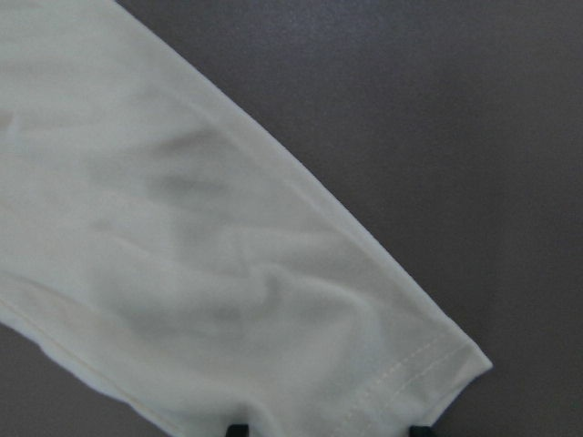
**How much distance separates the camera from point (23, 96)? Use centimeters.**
Seen from the camera, point (23, 96) lies at a depth of 15 centimeters.

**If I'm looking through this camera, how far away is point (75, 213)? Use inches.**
Seen from the camera, point (75, 213) lies at a depth of 6 inches.

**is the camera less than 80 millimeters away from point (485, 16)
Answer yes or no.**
no

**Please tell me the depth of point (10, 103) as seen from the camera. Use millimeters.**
From where the picture was taken, point (10, 103) is about 153 millimeters away.

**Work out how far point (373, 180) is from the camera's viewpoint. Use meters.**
The distance between the lens and point (373, 180) is 0.15 meters.

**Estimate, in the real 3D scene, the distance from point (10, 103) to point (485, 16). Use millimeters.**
distance from point (10, 103) to point (485, 16) is roughly 173 millimeters

